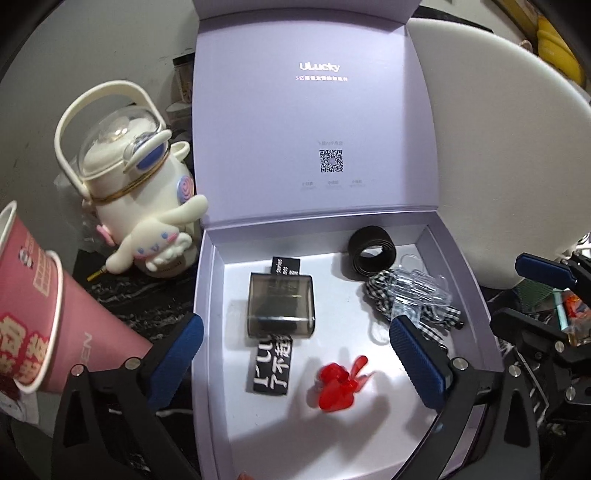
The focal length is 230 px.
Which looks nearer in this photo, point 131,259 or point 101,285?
point 131,259

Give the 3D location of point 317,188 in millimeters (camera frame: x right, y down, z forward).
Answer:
(18, -49, 179)

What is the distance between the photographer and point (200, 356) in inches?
5.11

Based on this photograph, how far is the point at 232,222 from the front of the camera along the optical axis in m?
0.181

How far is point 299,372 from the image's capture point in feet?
0.539

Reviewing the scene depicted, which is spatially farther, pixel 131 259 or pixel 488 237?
pixel 488 237

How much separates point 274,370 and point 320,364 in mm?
40

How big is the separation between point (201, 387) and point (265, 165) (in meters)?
0.167

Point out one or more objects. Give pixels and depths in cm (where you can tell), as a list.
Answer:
- cream character kettle bottle [140,192]: 13.1 cm
- smoky translucent case [280,305]: 14.7 cm
- open lavender box [207,295]: 16.4 cm
- red plastic propeller [337,380]: 13.3 cm
- black ring [371,255]

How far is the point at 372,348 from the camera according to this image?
0.174m

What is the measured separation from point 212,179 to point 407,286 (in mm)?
182

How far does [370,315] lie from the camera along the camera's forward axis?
19.1 cm

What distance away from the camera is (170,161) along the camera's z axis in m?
0.148

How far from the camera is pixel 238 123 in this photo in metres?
0.159

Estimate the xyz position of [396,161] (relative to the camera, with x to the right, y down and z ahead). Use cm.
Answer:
(9.1, -7.9, 17.7)

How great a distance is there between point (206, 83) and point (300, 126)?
0.093 meters

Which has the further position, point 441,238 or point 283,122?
point 441,238

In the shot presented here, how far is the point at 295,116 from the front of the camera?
0.527ft
